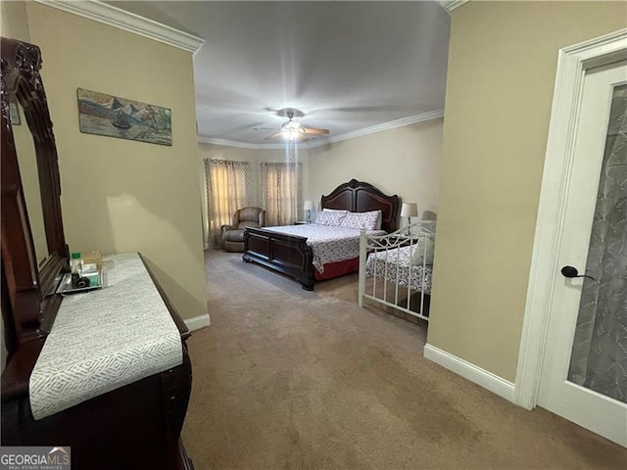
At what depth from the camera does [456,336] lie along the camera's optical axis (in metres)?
2.06

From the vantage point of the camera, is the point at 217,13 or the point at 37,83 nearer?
the point at 37,83

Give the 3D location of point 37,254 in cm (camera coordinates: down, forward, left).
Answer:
(7, 110, 108)

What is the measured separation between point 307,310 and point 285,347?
748 mm

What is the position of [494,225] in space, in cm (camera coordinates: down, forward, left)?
(-6, 180, -116)

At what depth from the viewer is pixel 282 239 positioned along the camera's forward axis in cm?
424

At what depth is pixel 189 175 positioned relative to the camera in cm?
251

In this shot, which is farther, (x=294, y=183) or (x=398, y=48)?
(x=294, y=183)

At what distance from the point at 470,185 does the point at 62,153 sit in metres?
2.80

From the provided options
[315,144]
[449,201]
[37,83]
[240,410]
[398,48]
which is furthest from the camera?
[315,144]

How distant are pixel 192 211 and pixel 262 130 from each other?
3.49 metres

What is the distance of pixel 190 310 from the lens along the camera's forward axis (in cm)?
265

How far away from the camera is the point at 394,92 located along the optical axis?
3.51 meters

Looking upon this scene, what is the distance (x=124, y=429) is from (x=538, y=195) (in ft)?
7.02

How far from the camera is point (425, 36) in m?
2.30

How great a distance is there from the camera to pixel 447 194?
2.04 metres

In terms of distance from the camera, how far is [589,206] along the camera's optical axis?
59.6 inches

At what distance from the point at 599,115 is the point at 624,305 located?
1008 mm

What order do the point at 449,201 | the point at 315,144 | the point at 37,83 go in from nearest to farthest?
the point at 37,83
the point at 449,201
the point at 315,144

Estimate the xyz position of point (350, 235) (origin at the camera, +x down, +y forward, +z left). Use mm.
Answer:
(8, 4414, -578)

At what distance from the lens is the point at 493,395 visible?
1.85 metres

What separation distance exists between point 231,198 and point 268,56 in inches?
178

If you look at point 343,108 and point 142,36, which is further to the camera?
point 343,108
